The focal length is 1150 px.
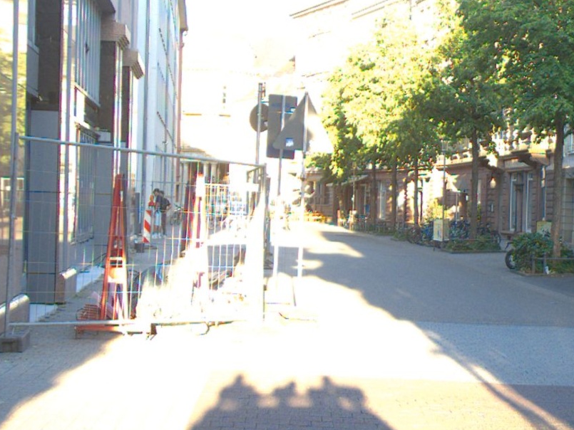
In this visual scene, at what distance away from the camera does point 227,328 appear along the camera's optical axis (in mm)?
14447

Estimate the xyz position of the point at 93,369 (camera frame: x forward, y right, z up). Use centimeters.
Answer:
(1056, -173, -133)

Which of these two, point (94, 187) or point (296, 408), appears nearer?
point (296, 408)

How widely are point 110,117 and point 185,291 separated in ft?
48.2

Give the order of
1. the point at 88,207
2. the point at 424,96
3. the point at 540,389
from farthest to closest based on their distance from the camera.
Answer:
the point at 424,96 > the point at 88,207 > the point at 540,389

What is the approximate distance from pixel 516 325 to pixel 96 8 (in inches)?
515

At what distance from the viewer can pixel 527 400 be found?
9826 mm

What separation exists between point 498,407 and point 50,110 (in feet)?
33.7

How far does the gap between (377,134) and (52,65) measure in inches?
1659

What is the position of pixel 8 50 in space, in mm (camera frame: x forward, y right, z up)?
(12613, -2941, 1675)

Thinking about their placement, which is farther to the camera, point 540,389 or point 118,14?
point 118,14

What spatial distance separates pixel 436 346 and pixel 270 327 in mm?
2044

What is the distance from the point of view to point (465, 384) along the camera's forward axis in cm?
1072

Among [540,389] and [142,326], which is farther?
[142,326]

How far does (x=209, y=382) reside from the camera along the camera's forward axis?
10.1m

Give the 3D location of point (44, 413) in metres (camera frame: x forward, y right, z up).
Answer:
(8.60, -1.76, -1.38)

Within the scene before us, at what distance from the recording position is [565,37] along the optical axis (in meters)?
29.7

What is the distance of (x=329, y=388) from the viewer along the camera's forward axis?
1002 centimetres

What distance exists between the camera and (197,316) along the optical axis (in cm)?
1381

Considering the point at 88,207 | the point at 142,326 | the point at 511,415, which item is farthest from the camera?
the point at 88,207

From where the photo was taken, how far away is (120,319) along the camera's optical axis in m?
13.9

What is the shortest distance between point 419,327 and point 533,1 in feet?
60.4

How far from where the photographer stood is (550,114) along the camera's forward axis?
95.8 feet
